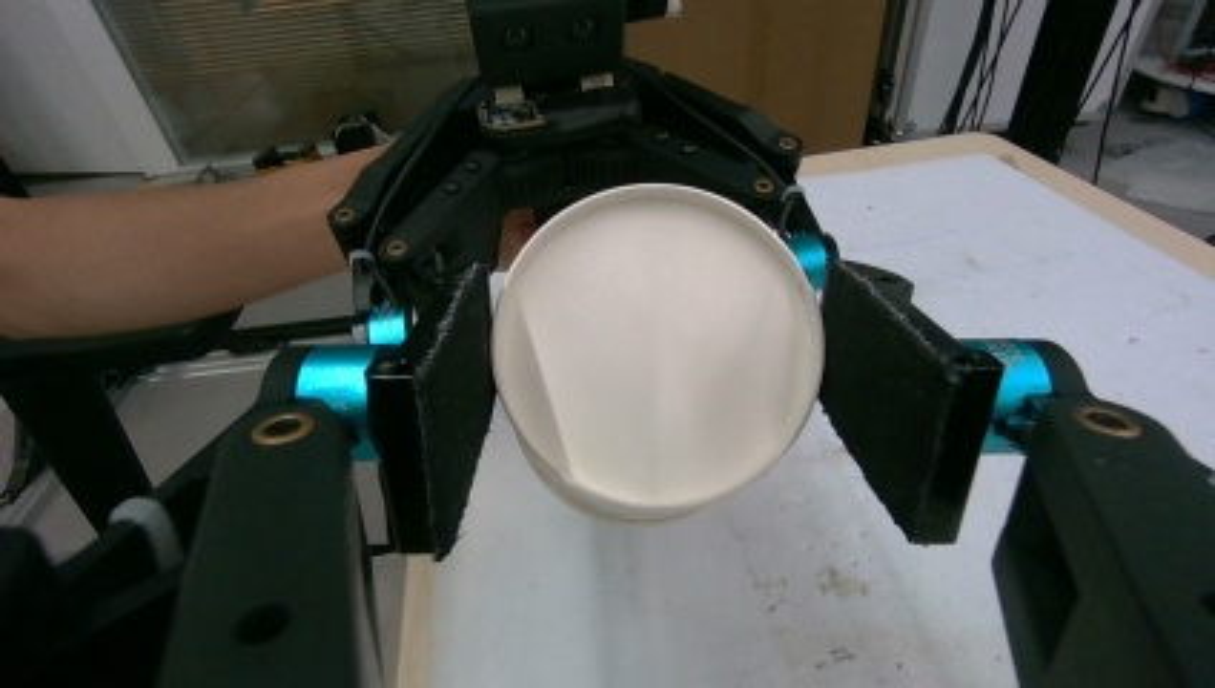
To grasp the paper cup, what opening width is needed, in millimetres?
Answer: 53
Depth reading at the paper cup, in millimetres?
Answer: 102
